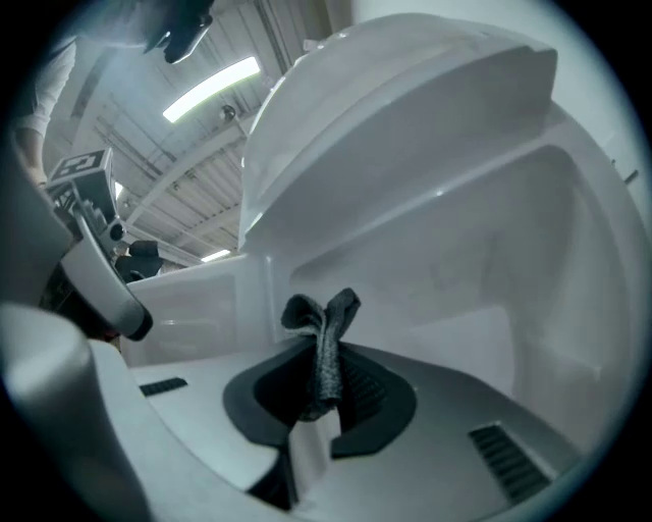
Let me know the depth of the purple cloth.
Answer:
I can't see the purple cloth here.
Estimate the camera's range to the grey cloth.
Answer:
0.094 m
